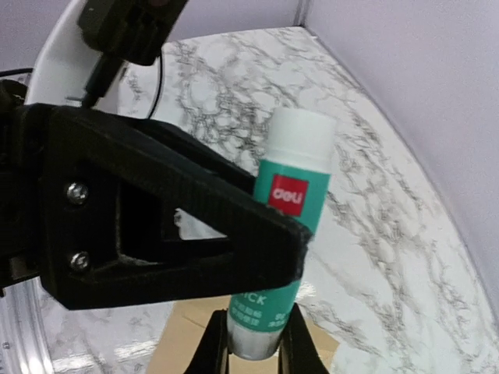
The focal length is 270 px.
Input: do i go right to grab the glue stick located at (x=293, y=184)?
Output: Yes
